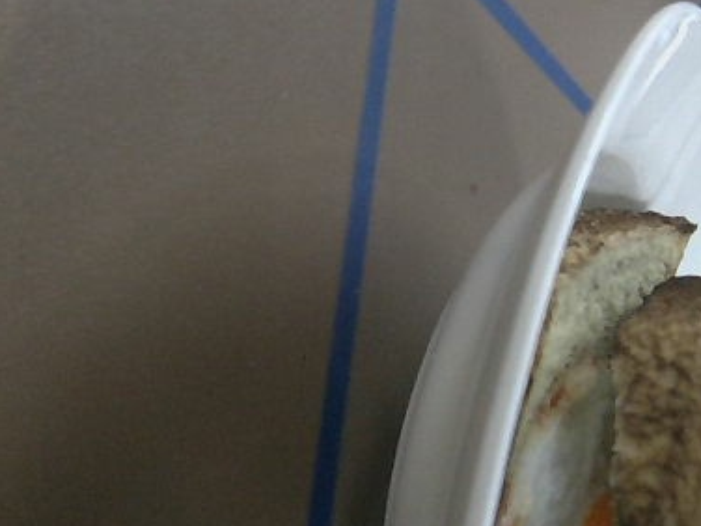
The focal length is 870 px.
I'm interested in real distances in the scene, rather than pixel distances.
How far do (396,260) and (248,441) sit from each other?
0.071 m

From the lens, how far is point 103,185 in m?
0.148

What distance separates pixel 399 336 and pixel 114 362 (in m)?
0.099

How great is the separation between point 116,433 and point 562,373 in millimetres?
85

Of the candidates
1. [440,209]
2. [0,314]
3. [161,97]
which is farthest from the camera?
[440,209]

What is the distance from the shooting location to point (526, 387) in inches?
5.55

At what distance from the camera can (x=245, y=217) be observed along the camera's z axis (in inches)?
7.05

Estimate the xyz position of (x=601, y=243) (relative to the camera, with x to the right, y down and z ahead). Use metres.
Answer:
(0.052, -0.004, 0.181)

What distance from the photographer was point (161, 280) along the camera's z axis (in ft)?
0.524

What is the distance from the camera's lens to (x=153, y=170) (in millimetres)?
158

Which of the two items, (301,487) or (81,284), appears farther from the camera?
(301,487)

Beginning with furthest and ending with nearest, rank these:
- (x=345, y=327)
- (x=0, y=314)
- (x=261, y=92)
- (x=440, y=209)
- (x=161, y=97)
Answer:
1. (x=440, y=209)
2. (x=345, y=327)
3. (x=261, y=92)
4. (x=161, y=97)
5. (x=0, y=314)

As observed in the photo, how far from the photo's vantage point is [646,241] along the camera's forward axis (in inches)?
7.53

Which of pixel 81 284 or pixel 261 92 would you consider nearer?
pixel 81 284

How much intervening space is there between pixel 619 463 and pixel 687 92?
0.363 feet

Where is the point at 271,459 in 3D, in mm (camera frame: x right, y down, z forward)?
(-17, 42, 188)

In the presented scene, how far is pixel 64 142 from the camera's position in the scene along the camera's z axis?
0.141 meters

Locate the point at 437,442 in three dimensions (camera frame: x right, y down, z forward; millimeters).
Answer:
(15, 32, 155)

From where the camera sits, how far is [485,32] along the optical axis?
282 mm

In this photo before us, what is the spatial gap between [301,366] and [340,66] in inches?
2.87

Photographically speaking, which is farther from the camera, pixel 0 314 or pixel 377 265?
pixel 377 265

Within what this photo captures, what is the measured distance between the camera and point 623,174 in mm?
231

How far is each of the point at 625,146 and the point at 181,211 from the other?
12.2 cm
